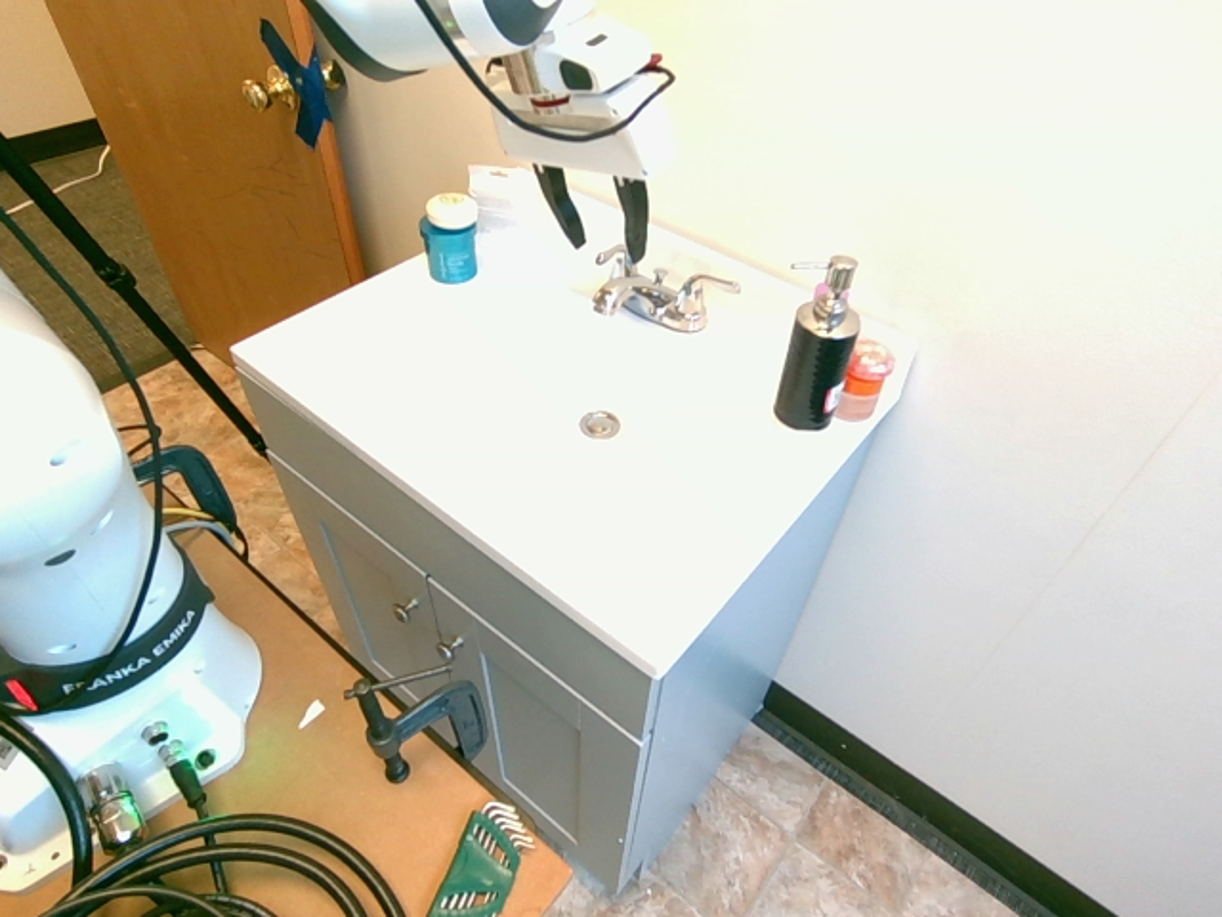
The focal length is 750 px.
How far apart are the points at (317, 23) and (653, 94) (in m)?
0.256
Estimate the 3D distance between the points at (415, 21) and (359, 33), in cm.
4.9
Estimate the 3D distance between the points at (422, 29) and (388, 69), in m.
0.066
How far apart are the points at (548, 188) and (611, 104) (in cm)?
16.2
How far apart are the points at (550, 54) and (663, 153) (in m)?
0.117
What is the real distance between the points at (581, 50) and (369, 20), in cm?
15.7
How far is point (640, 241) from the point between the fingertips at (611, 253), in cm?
5.6
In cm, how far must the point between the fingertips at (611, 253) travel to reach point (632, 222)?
7.1
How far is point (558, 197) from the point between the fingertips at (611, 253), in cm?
7.5
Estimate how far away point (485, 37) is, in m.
0.531
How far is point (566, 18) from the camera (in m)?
0.593
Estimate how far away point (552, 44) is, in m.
0.594
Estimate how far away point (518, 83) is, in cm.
63.2
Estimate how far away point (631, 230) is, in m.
0.703
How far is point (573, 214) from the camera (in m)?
0.764
